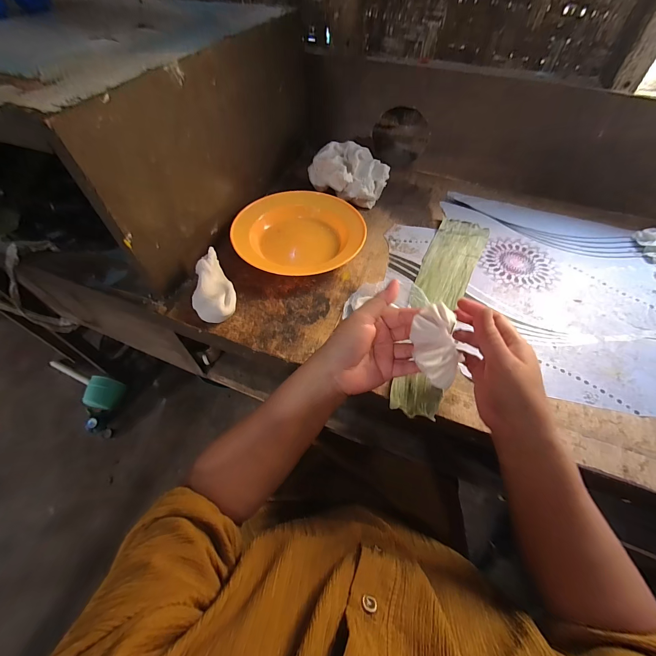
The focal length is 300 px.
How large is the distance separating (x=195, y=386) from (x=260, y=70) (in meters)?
0.98

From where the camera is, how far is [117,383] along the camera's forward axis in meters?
1.09

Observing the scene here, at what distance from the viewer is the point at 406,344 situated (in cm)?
30.4

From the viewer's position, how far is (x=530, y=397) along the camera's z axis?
24.8 centimetres

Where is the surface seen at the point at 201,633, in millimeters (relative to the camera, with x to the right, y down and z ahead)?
(-76, 183, 178)

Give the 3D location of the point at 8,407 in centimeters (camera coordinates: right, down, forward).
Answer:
(-116.0, 28.9, 108.2)

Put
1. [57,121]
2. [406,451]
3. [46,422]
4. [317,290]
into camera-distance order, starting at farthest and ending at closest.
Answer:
[46,422] → [406,451] → [317,290] → [57,121]

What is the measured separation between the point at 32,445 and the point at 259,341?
113.0 centimetres

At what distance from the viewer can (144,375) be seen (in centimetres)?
116.9

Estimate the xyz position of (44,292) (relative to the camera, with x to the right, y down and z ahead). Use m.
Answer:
(-0.668, -0.084, 0.702)

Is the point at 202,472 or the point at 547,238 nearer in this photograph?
the point at 202,472

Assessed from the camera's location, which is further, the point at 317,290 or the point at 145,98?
the point at 317,290

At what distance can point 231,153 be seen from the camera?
1.558ft

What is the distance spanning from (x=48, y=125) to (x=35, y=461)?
3.902ft

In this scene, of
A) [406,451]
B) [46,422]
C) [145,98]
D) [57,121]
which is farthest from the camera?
[46,422]

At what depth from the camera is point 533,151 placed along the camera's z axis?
0.58 m

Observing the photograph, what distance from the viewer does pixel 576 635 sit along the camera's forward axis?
0.769 ft

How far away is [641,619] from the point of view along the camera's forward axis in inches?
9.30

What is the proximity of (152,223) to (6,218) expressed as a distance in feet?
1.35

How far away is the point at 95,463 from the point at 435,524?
3.526ft

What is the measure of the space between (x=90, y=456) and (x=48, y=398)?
27.0 cm

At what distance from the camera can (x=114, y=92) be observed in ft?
0.96
